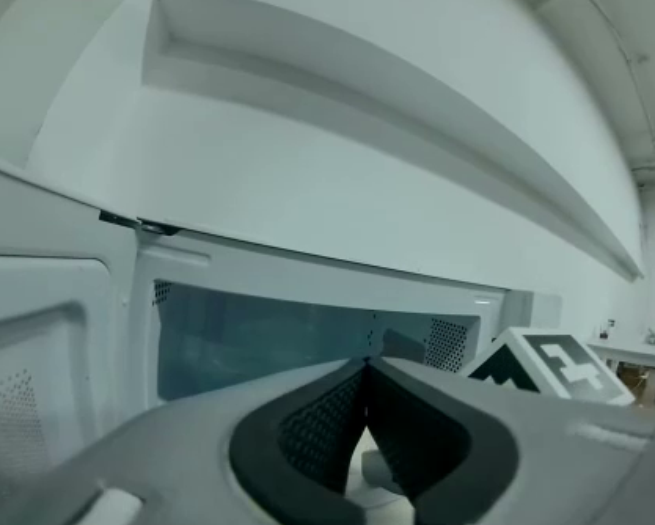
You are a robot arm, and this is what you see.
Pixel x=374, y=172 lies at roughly 56.0 centimetres from the camera.
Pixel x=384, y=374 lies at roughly 9.1 centimetres from the camera.
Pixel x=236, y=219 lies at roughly 47.5 centimetres from the camera.
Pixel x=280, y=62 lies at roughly 48.1 centimetres from the camera.
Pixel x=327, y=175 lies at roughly 52.7 centimetres from the camera.
